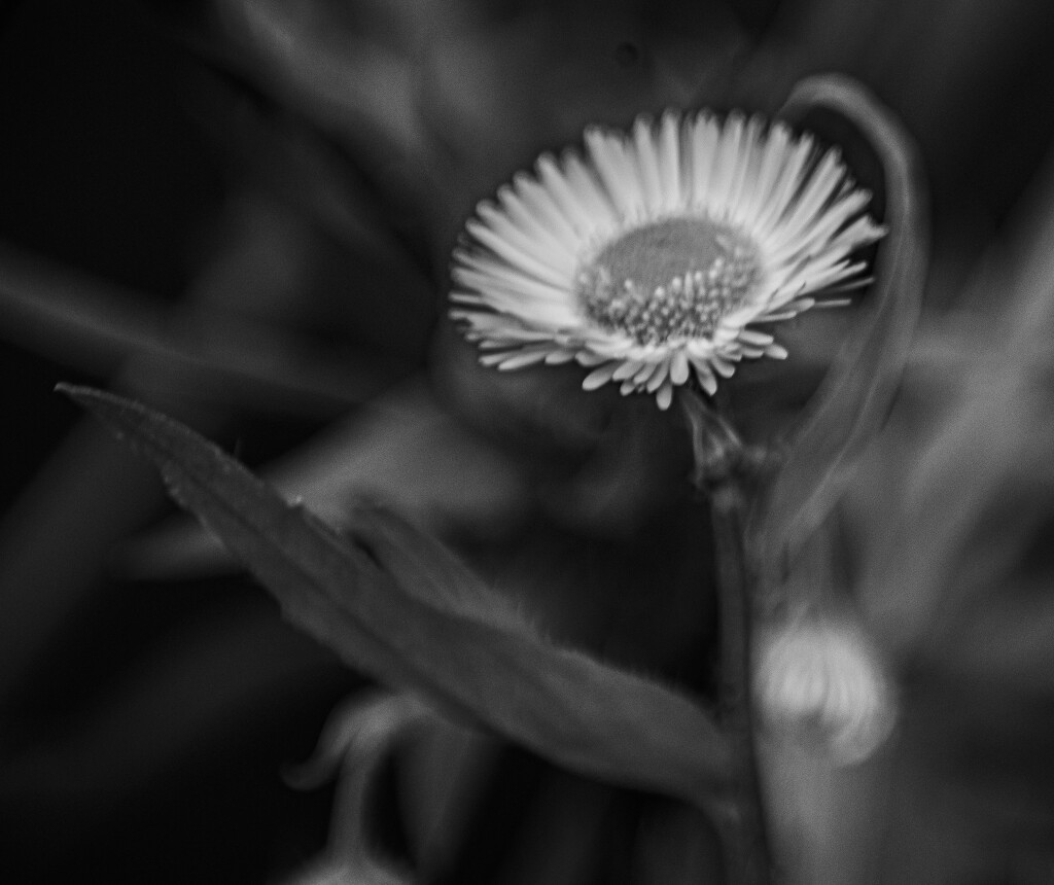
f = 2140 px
What would the fleabane flower seen at (659, 253) measure tip to tip?
1) 19 mm
2) 31 mm
1
Give me the range from the camera to the unopened bud seen at (823, 688).
1) 110 mm
2) 53 mm
3) 231 mm
4) 25 mm
1
How long would the blurred leaf seen at (435, 623) be if I held it up to a ruler?
1) 31 mm
2) 65 mm
1
